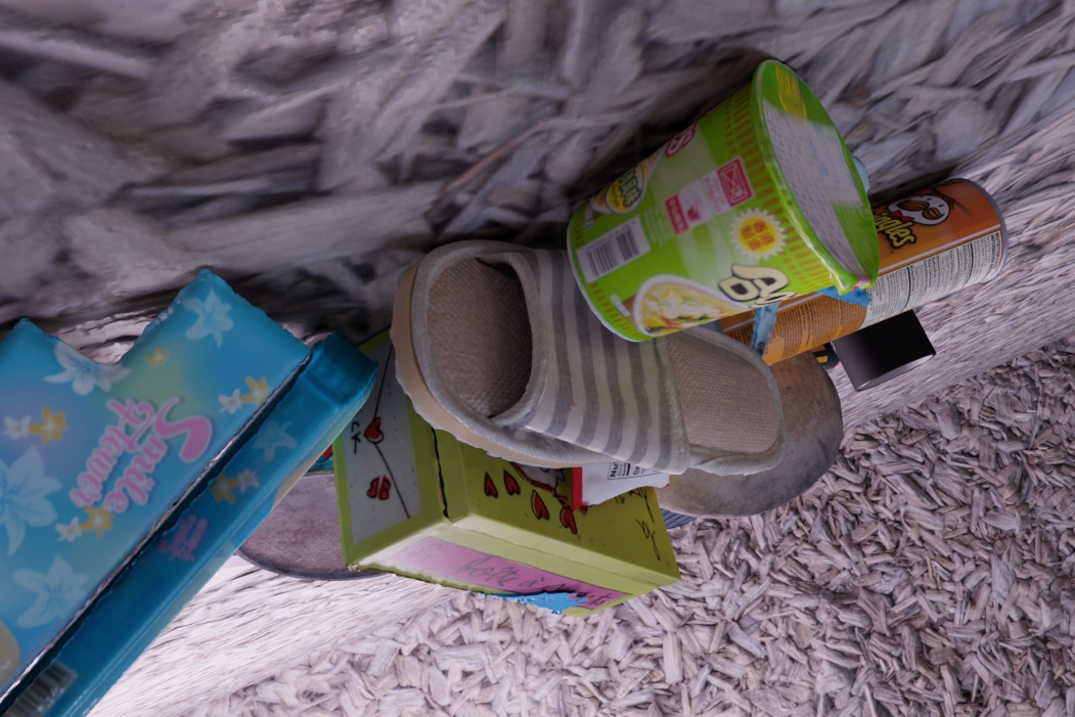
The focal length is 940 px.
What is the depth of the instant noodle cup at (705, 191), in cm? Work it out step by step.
Opposite edges: (598, 319), (837, 130)
True size across the view ≈ 13.1 cm
Apparent size = √((837 - 598)² + (319 - 130)²) = 305 px
Distance from the camera = focal length · true size / apparent size = 940 · 13.1 / 305 = 40.4 cm
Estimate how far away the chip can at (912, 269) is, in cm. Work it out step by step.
Opposite edges: (779, 312), (1004, 221)
True size across the view ≈ 16.2 cm
Apparent size = √((1004 - 779)² + (312 - 221)²) = 243 px
Distance from the camera = focal length · true size / apparent size = 940 · 16.2 / 243 = 62.7 cm
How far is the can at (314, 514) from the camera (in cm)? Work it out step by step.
Opposite edges: (237, 553), (376, 574)
True size across the view ≈ 8.5 cm
Apparent size = √((376 - 237)² + (574 - 553)²) = 141 px
Distance from the camera = focal length · true size / apparent size = 940 · 8.5 / 141 = 56.7 cm
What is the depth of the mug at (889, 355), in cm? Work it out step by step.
Opposite edges: (843, 368), (925, 331)
True size across the view ≈ 8.4 cm
Apparent size = √((925 - 843)² + (368 - 331)²) = 90 px
Distance from the camera = focal length · true size / apparent size = 940 · 8.4 / 90 = 87.7 cm
